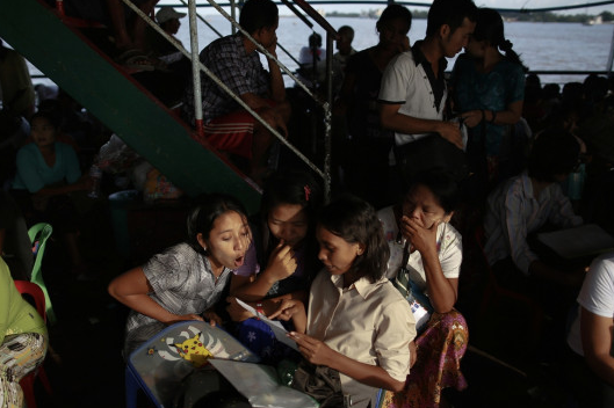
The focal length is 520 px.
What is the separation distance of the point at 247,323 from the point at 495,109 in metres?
2.40

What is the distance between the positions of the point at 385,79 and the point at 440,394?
191 cm

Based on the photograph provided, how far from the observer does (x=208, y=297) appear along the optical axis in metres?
2.73

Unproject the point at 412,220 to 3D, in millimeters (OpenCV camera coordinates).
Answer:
(530, 85, 2608)

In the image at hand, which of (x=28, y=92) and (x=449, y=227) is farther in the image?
(x=28, y=92)

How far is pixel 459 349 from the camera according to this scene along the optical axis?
2641mm

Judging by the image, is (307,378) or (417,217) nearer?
(307,378)

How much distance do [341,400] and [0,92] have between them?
7.95 m

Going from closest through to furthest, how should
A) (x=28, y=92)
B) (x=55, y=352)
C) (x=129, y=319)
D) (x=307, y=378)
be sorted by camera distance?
(x=307, y=378) → (x=129, y=319) → (x=55, y=352) → (x=28, y=92)

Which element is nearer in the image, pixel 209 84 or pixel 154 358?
pixel 154 358

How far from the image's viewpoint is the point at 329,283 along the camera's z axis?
245 centimetres

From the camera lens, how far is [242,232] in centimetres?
253

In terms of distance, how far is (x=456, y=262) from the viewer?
276 cm

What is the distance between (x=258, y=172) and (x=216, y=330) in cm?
197

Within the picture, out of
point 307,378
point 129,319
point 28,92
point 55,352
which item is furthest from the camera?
point 28,92

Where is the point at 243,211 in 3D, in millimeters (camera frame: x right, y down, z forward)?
(-319, 38, 2573)

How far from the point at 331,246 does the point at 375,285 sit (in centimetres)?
27

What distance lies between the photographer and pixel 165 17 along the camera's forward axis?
5653 mm

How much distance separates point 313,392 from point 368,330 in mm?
358

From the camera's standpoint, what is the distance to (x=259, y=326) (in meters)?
2.51

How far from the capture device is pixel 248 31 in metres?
3.66

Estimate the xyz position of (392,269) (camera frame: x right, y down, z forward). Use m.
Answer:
(0.47, 0.36, 2.82)

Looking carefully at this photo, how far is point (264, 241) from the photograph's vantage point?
2.87 metres
